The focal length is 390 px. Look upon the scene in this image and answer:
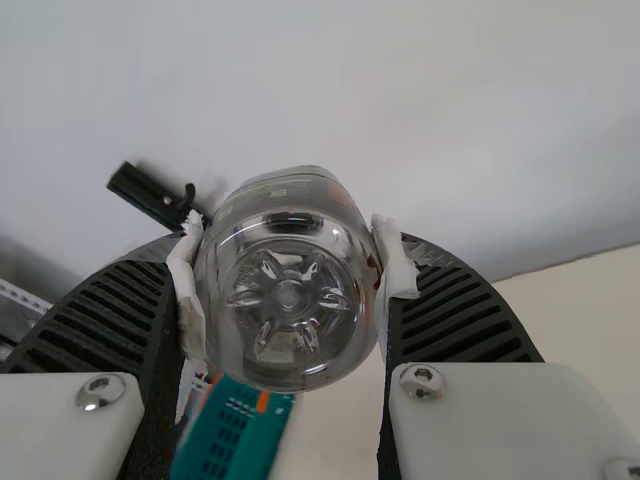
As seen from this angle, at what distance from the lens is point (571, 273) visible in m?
0.42

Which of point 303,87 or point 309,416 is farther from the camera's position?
point 309,416

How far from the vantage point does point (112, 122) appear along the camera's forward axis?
565mm

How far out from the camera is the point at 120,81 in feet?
1.66

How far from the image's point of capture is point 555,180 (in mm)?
412

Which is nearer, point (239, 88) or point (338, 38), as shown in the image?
point (338, 38)

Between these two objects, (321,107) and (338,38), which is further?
(321,107)

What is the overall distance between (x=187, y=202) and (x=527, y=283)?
1.591 feet

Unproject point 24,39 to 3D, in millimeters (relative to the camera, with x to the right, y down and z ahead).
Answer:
(-379, -256, 498)

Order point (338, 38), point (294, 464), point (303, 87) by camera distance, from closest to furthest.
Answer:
point (338, 38) < point (303, 87) < point (294, 464)

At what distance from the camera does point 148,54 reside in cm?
46.2

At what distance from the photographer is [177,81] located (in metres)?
0.48

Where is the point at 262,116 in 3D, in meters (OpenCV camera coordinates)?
(-0.071, -0.150, 0.479)

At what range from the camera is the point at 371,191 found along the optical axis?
1.674 feet

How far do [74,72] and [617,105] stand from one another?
62.1cm

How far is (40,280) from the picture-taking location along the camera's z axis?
1.24 meters

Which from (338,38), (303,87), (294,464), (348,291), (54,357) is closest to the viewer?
(54,357)

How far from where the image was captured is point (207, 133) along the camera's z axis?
1.739 feet

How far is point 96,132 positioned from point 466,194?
541mm

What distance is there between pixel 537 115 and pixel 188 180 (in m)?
0.48

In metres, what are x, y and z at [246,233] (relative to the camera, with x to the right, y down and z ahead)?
(-0.020, -0.002, 0.105)

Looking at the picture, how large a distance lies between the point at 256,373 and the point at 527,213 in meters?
0.43
